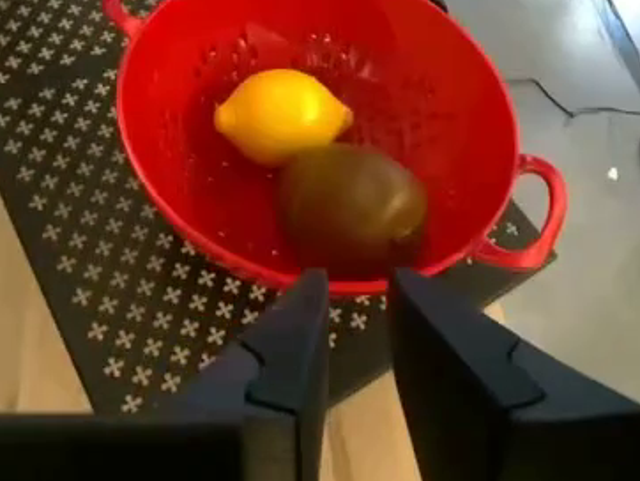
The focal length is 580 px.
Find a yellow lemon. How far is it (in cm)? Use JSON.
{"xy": [285, 114], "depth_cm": 23.5}
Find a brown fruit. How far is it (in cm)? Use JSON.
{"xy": [349, 207], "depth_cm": 20.6}
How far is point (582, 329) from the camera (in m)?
1.364
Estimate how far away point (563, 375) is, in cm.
6.5
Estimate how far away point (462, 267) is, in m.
0.269
